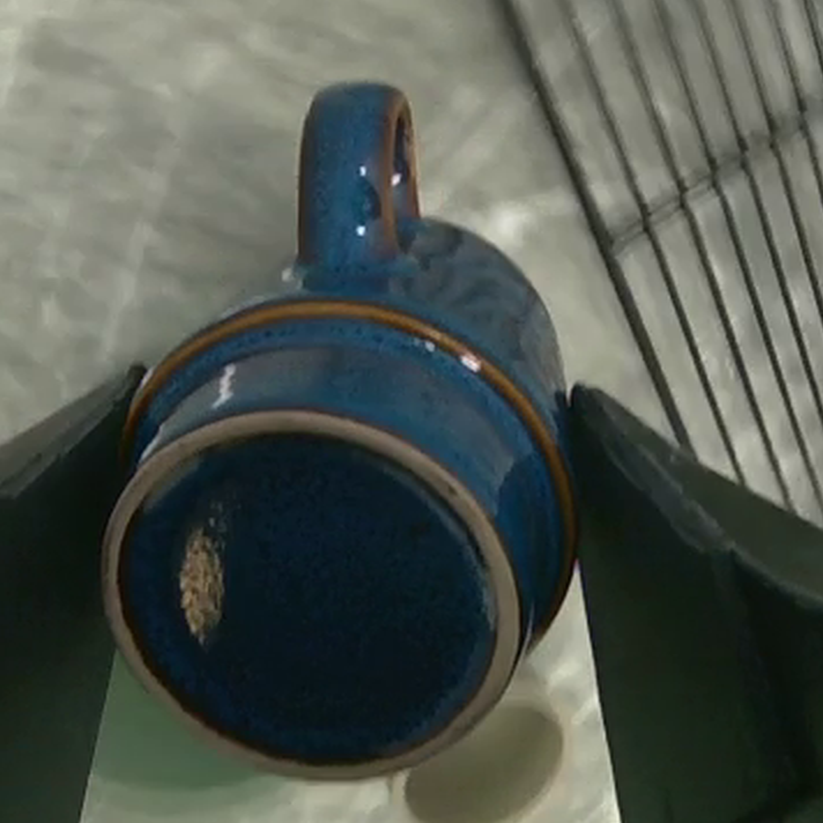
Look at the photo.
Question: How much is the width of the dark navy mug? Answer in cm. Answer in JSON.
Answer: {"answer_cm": 5.9}

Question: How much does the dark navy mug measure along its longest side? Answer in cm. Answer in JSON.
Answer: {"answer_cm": 8.3}

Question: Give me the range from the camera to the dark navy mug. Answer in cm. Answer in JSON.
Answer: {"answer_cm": 10.1}

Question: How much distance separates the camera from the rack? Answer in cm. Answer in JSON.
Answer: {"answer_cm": 33.0}

